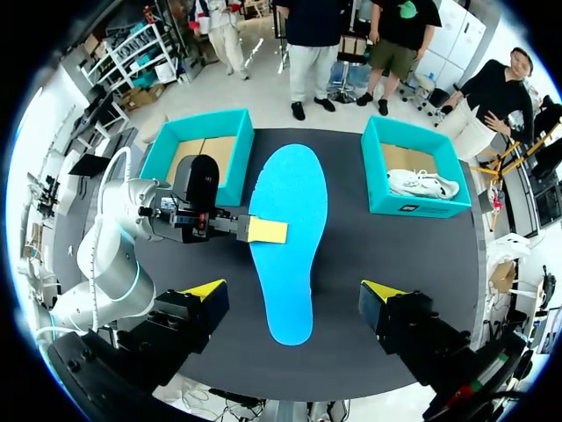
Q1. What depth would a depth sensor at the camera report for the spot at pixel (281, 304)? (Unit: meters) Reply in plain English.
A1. From the lens, the spot at pixel (281, 304) is about 0.208 m away.

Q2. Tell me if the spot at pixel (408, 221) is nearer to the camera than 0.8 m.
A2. Yes

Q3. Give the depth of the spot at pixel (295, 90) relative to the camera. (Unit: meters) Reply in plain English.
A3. The spot at pixel (295, 90) is at a depth of 1.417 m.

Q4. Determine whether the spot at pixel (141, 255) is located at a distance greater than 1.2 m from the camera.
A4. No

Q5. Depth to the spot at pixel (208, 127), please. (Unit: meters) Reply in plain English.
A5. The spot at pixel (208, 127) appears at a camera distance of 0.595 m.

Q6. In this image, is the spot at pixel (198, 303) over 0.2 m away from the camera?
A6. No

